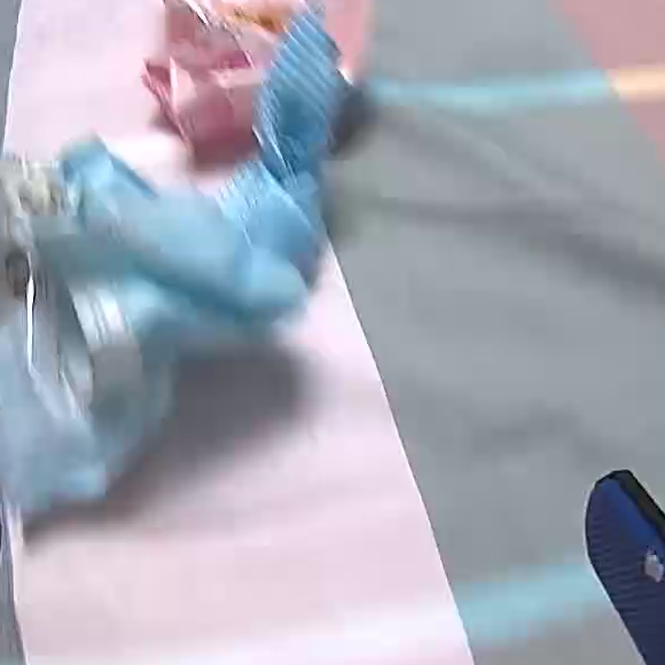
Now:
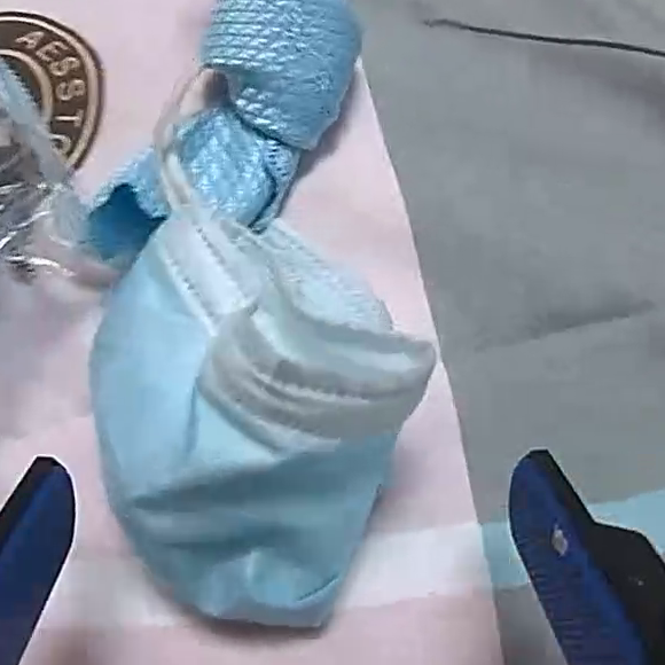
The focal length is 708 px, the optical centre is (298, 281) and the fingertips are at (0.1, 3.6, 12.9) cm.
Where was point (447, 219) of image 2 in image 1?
[411, 376]
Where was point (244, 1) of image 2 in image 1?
[241, 225]
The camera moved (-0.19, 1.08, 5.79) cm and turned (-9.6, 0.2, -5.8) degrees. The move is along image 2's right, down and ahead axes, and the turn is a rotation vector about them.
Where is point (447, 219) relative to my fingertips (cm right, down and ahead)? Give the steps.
Match in image 1: (411, 376)
Lens distortion: small
Corrected for the turn = (411, 376) rotated by (9.6, -0.2, 5.8) degrees = (403, 268)
Shift in y = 268 − 219 = 49 px
Pixels from centre = 268 − 281 = -13 px
Depth = (focal length × move down − pixels from centre × move ahead) ÷ shift = (708 × 1.08 − (-13) × 5.79) ÷ 49 = (764.64 − (-75.27)) ÷ 49 = 839.91 ÷ 49 = 17.1 cm
Right of the camera = (x − centre x) × depth ÷ focal length = (447 − 298) × 17.1 ÷ 708 = 3.6 cm
Down from the camera = (y − centre y) × depth ÷ focal length = (219 − 281) × 17.1 ÷ 708 = -1.5 cm
Offset = (right, down, depth) − fingertips = (3.6, -1.5, 17.1) − (0.1, 3.6, 12.9) = (3.5, -5.1, 4.2) cm
Between the fingers? no
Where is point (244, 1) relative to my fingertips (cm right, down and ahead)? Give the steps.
Match in image 1: (241, 225)
Lens distortion: too large to triangulate
Estimated depth ≈ 16.7 cm
Right of the camera ≈ -1.3 cm
Down from the camera ≈ -7.0 cm
Offset = (right, down, depth) − fingertips = (-1.3, -7.0, 16.7) − (0.1, 3.6, 12.9) = (-1.4, -10.6, 3.8) cm
Between the fingers? no
